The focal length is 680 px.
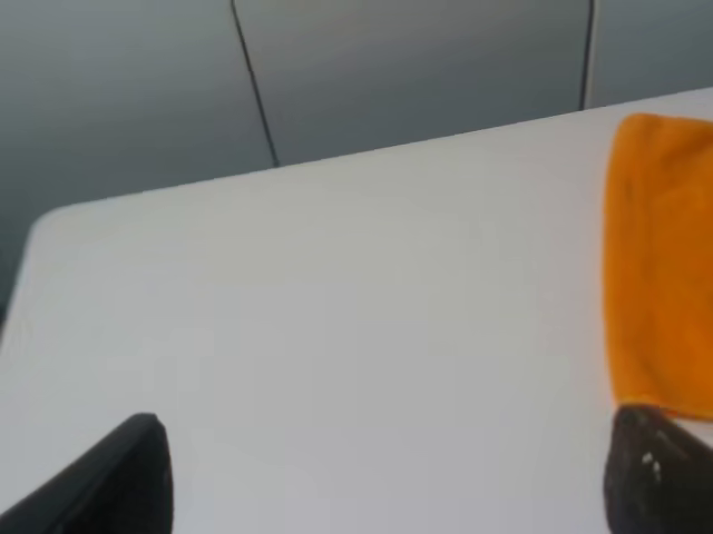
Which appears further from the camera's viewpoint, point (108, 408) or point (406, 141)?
point (406, 141)

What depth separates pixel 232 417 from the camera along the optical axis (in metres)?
0.484

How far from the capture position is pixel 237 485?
17.59 inches

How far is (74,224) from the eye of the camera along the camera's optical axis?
665mm

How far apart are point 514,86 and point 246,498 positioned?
593 millimetres

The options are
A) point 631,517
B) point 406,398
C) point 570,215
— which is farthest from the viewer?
point 570,215

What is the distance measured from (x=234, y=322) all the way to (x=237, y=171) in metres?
0.335

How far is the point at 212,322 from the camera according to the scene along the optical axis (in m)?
0.552

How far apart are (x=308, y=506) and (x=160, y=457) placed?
1.145 ft

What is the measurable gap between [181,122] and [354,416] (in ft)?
1.505

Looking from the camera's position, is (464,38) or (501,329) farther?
(464,38)

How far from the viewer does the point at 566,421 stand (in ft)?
1.484

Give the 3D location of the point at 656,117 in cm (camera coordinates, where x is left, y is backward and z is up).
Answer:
(-25.6, -58.2, 12.4)

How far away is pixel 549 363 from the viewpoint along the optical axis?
0.487 meters

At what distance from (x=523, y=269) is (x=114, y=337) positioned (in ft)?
1.105

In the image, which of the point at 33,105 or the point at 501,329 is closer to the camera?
the point at 501,329

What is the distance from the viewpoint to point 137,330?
0.555 metres

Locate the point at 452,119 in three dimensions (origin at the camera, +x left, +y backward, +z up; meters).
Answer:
(-0.121, -0.844, 0.179)

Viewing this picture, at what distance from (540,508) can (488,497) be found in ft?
0.102

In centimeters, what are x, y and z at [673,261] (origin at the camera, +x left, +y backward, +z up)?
(-23.5, -50.5, 0.1)

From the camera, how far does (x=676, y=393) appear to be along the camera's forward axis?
443 millimetres

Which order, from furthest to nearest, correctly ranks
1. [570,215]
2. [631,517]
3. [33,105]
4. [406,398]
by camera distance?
[33,105] → [570,215] → [406,398] → [631,517]

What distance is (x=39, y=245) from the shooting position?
648 mm
